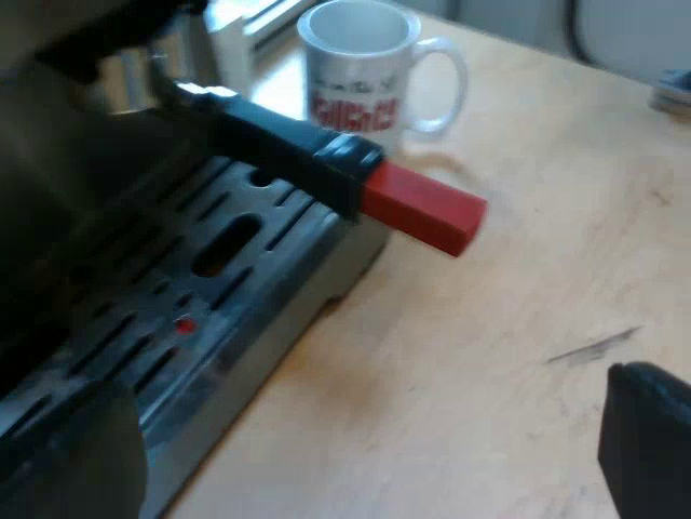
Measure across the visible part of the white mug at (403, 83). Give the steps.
True size ≈ 13.2 cm
Edges: (301, 40), (460, 108)
Size in the image = sqrt((460 - 301)^2 + (108 - 40)^2) = 173 px
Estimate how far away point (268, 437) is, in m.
0.346
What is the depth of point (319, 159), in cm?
25.3
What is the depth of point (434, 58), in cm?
61.5
